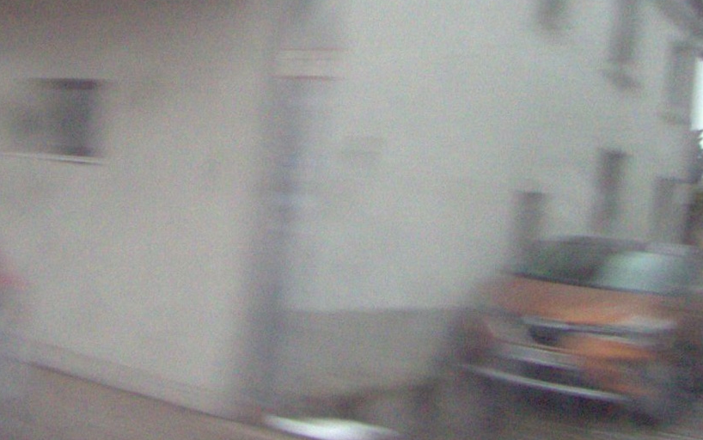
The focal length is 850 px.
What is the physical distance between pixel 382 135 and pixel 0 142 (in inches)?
128

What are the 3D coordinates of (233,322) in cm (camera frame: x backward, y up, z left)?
(-591, -70, 84)

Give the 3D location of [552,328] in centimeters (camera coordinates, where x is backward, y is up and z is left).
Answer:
(-751, -89, -166)

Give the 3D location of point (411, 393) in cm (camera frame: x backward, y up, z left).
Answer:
(-794, -153, -52)

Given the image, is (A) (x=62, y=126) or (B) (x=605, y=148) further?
(B) (x=605, y=148)

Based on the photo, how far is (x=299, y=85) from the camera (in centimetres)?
602

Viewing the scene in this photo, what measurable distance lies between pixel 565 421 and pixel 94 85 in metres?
4.80

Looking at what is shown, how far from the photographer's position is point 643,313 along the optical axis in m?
7.69

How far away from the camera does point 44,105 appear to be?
6.88m

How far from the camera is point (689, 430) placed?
26.5 feet

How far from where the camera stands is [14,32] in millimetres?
6889

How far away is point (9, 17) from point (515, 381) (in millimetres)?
5325

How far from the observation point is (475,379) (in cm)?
837

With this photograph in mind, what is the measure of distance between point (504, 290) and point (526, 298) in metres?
0.49

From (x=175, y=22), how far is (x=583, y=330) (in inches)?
164

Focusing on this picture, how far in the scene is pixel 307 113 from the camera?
20.5 ft

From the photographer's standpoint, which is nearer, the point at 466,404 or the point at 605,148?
the point at 466,404

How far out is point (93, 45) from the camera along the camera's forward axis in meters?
6.55

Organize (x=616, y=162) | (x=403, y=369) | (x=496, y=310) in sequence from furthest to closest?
(x=616, y=162)
(x=496, y=310)
(x=403, y=369)

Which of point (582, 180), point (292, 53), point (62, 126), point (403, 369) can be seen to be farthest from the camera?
point (582, 180)

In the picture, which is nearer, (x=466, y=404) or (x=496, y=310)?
(x=466, y=404)

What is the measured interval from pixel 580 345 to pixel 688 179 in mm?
10865

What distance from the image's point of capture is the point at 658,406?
761 cm
